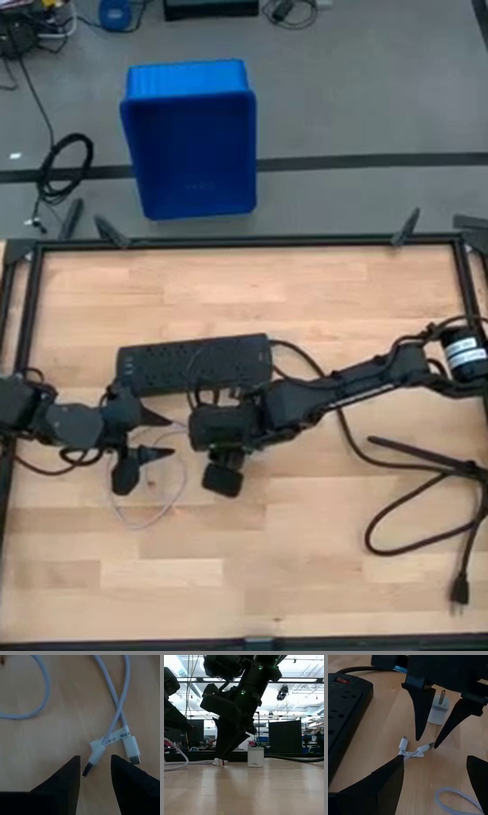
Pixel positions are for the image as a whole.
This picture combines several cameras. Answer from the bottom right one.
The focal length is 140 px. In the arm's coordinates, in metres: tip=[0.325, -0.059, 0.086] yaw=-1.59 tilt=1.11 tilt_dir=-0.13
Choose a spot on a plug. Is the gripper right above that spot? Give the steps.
Plug: pixel (429, 746)
Going straight down, the gripper lands at: (415, 799)
Gap right in the image ≈ 0.017 m
Gap up in the image ≈ 0.075 m
Image right, in the arm's axes = (cos(yaw), sin(yaw)) = (cos(-1.59), sin(-1.59)) = (-0.019, -1.000)
Image up, in the arm's axes = (-sin(yaw), cos(yaw)) = (1.000, -0.019)
Move = gap right · image right + gap up · image up = 0.017 · (-0.019, -1.000) + 0.075 · (1.000, -0.019) = (0.075, -0.018) m
Goal = tip + move = (0.325, -0.059) + (0.075, -0.018) = (0.400, -0.077) m
Distance to move = √(0.075² + (-0.018)²) = 0.077 m
Lined up (within 0.02 m)? 0.077 ≥ 0.02, so no
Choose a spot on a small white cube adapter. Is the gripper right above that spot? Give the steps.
Small white cube adapter: pixel (439, 710)
Going straight down, the gripper lands at: (415, 799)
Gap right in the image ≈ 0.028 m
Gap up in the image ≈ 0.129 m
Image right, in the arm's axes = (cos(yaw), sin(yaw)) = (cos(-1.59), sin(-1.59)) = (-0.019, -1.000)
Image up, in the arm's axes = (-sin(yaw), cos(yaw)) = (1.000, -0.019)
Move = gap right · image right + gap up · image up = 0.028 · (-0.019, -1.000) + 0.129 · (1.000, -0.019) = (0.128, -0.030) m
Goal = tip + move = (0.325, -0.059) + (0.128, -0.030) = (0.453, -0.089) m
Distance to move = √(0.128² + (-0.030)²) = 0.131 m
Lined up (within 0.02 m)? 0.131 ≥ 0.02, so no
